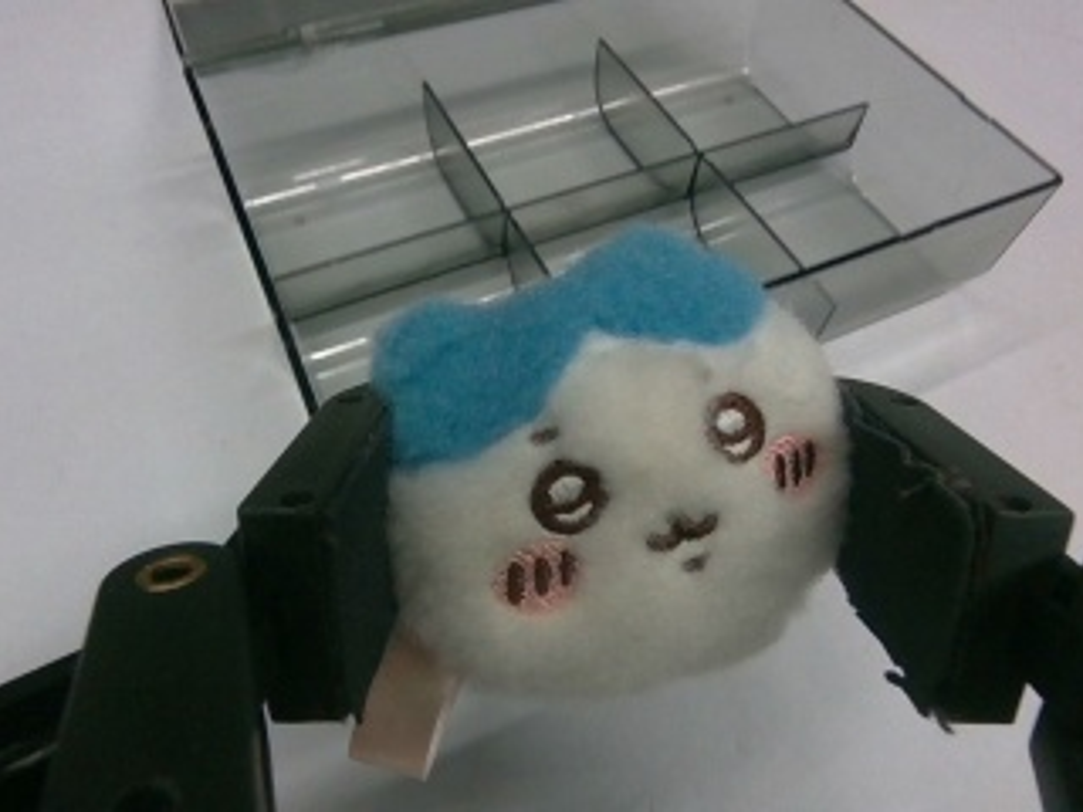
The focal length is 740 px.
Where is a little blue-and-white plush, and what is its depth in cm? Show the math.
Location: (621, 478)
Opposite edges: (391, 491), (844, 432)
Size in pixels = √((844 - 391)² + (491 - 432)²) = 457 px
True size ≈ 5.0 cm
Depth = focal length · true size / size in pixels = 740 · 5.0 / 457 = 8.1 cm
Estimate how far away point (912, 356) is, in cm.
20.1
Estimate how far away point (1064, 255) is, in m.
0.23
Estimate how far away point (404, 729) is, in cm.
7.9
